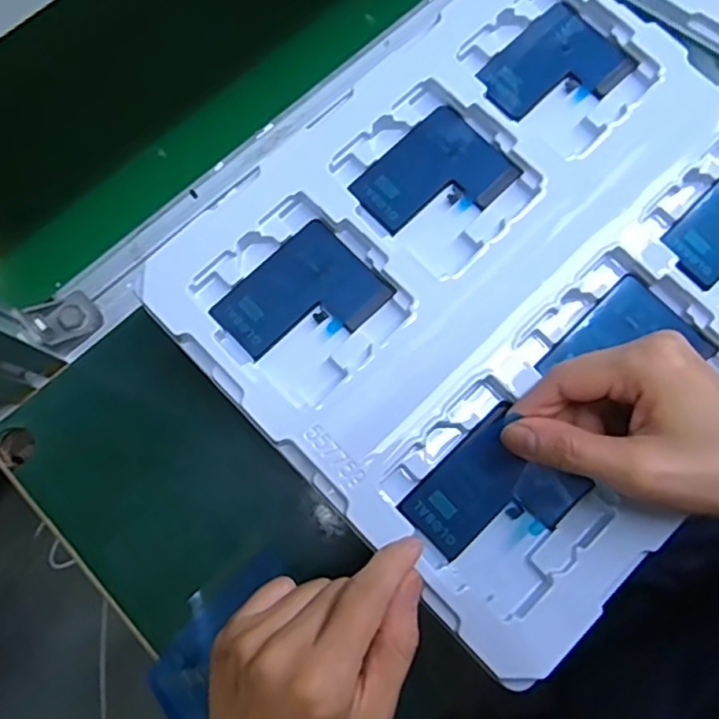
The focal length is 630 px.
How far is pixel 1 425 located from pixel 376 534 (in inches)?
9.58

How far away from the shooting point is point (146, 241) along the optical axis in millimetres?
413

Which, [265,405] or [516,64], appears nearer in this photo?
[265,405]

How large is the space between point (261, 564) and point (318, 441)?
0.321 feet

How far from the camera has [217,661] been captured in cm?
26.7

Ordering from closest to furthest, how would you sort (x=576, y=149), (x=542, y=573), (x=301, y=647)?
(x=301, y=647) < (x=542, y=573) < (x=576, y=149)

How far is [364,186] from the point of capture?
347 mm

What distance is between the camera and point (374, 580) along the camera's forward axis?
0.265 m

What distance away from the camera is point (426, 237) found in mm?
341

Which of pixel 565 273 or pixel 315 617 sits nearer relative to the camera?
pixel 315 617

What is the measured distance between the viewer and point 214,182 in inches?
16.45

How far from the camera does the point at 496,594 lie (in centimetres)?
30.7

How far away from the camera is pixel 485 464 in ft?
1.047

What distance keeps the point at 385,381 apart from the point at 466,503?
73 mm

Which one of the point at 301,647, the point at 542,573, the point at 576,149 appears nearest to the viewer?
the point at 301,647

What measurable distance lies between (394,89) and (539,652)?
300 millimetres

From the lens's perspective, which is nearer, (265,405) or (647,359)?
(647,359)

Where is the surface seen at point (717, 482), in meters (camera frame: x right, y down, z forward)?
(0.143, 0.049, 0.252)

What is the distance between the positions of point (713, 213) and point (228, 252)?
0.266 meters

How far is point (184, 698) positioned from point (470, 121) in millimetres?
343

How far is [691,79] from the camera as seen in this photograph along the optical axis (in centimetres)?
35.9

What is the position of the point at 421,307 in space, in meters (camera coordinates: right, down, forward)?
(0.032, -0.027, 0.327)

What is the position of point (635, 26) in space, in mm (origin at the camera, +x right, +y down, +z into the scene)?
(158, -191, 361)
